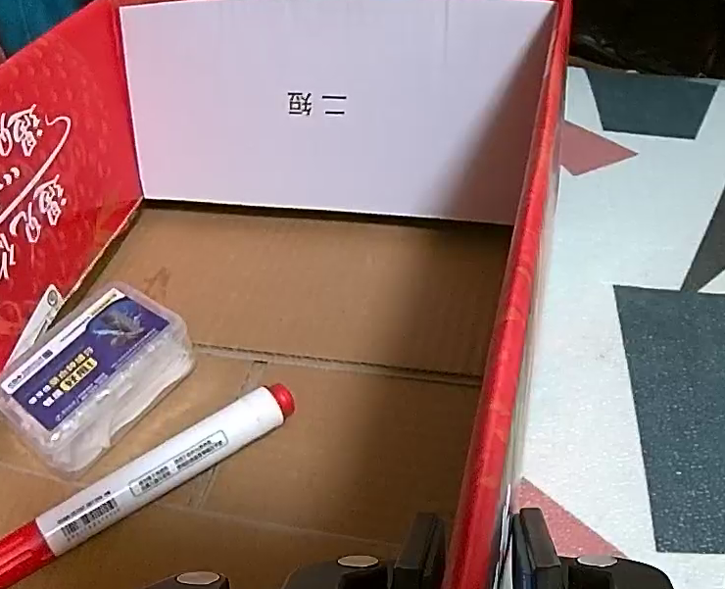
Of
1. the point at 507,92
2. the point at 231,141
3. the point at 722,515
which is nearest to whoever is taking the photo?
the point at 722,515

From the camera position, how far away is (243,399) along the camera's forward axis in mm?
269

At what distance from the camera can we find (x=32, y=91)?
11.34 inches

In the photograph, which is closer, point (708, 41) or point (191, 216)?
point (191, 216)

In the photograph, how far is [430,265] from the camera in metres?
0.336

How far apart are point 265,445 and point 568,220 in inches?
7.73

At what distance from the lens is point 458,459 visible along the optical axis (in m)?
0.254

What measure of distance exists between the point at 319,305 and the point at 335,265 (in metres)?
0.027

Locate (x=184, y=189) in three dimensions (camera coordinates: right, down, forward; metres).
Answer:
(-0.095, -0.056, 0.381)

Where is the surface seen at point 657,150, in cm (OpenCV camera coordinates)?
(17.7, -9.1, 41.7)

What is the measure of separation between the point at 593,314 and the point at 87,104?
0.254m

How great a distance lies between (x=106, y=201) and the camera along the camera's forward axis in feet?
1.166

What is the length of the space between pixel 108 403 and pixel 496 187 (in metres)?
0.191

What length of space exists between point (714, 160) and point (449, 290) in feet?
0.686

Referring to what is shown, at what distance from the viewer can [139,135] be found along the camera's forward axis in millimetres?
370

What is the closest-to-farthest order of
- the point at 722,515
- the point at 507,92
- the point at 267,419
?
the point at 722,515
the point at 267,419
the point at 507,92

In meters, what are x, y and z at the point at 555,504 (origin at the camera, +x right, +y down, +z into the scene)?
(0.066, 0.073, 0.242)

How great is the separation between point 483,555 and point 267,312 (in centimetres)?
23.3

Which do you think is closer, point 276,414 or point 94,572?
point 94,572

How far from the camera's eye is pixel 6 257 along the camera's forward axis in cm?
28.5

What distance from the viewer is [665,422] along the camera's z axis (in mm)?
262

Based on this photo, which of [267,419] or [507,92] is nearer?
[267,419]

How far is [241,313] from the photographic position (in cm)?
32.5
